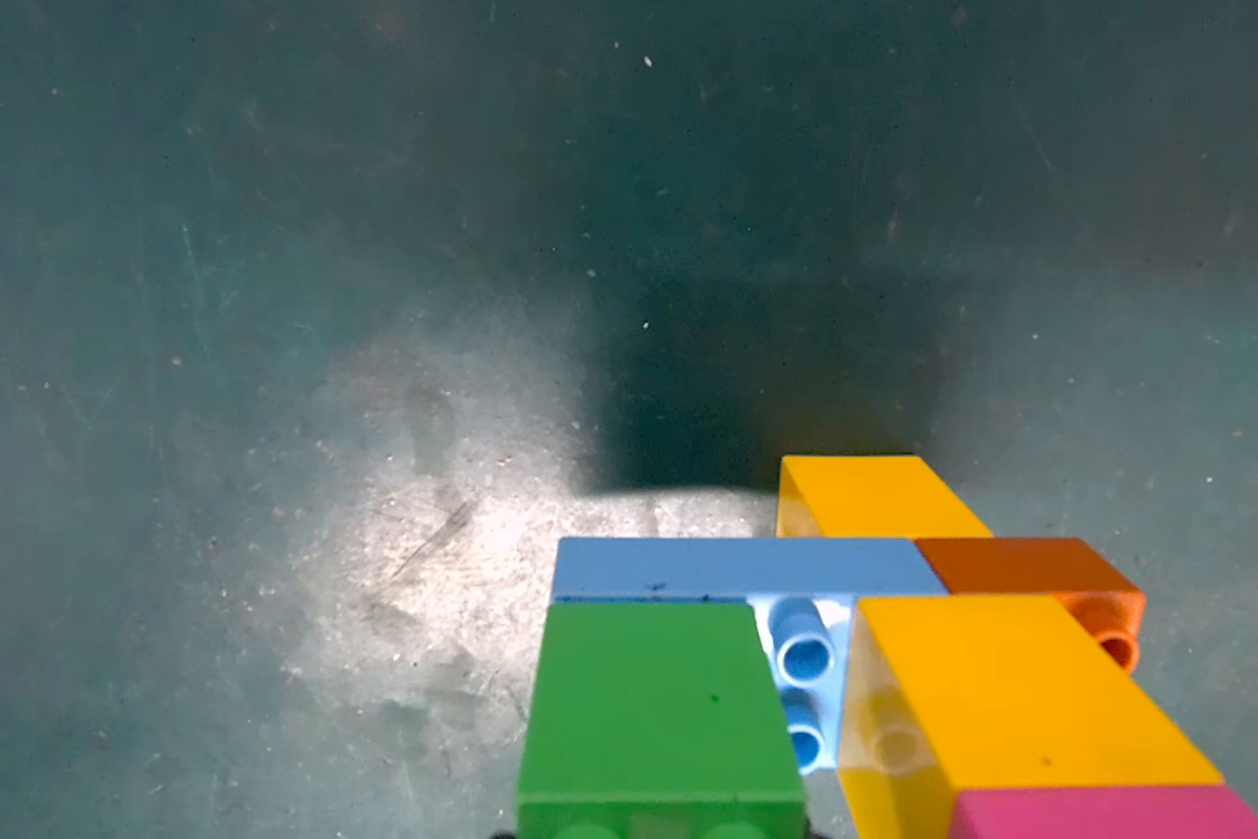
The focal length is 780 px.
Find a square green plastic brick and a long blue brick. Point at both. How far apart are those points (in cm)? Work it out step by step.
Square green plastic brick: pixel (660, 787), depth ≈ 8.3 cm
Long blue brick: pixel (798, 579), depth ≈ 12.2 cm
Gap in the image plane ≈ 2.7 cm
Depth gap = 12.2 - 8.3 = 3.9 cm
Straight-line distance = sqrt(gap in the image plane^2 + depth gap^2) = sqrt(2.7^2 + 3.9^2) = 4.7 cm
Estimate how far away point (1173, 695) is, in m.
0.20
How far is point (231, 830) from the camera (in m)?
0.19
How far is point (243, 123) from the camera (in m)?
0.14
